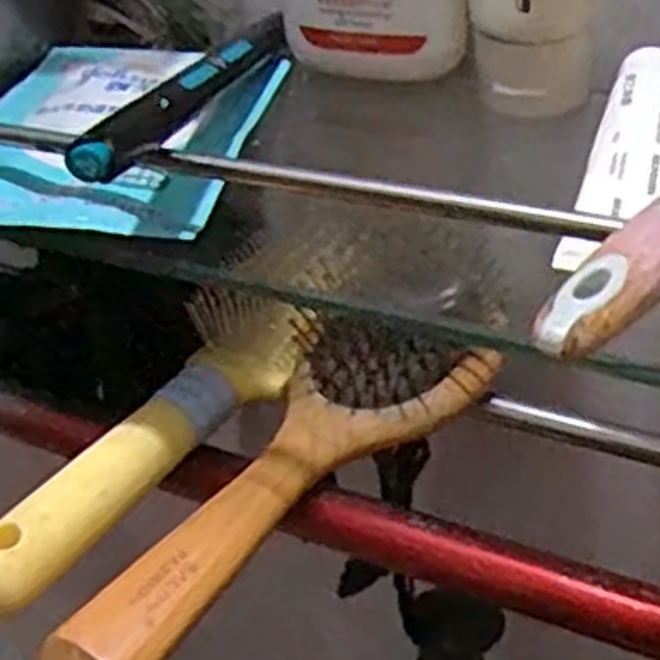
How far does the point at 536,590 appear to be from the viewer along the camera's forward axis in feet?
0.91

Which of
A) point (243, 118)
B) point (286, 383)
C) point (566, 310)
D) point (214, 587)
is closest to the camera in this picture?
point (566, 310)

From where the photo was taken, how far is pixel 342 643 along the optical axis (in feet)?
2.60

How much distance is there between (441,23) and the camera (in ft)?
0.99

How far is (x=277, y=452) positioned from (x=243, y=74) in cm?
11.3

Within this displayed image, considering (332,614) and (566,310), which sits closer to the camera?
(566,310)

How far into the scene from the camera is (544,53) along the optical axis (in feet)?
0.93

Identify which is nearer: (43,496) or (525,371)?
(43,496)

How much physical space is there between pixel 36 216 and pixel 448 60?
13.2 cm

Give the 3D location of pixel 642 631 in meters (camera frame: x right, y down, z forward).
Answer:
(0.082, 0.079, 0.263)

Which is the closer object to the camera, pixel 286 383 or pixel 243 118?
pixel 243 118

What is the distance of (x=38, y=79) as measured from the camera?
0.34 metres

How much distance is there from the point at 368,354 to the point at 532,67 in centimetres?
9.9

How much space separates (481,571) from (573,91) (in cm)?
14.1

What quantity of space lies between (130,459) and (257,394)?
0.06 m

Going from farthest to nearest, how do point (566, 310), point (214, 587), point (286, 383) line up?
point (286, 383), point (214, 587), point (566, 310)

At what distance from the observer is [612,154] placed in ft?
0.81

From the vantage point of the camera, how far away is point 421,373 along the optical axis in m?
0.32

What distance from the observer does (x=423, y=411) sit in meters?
0.32

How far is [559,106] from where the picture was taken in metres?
0.30

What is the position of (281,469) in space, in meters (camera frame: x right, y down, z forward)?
(-0.014, 0.041, 0.299)

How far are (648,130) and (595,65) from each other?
5.4cm

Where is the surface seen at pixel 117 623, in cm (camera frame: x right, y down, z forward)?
(-5.5, 7.6, 26.8)
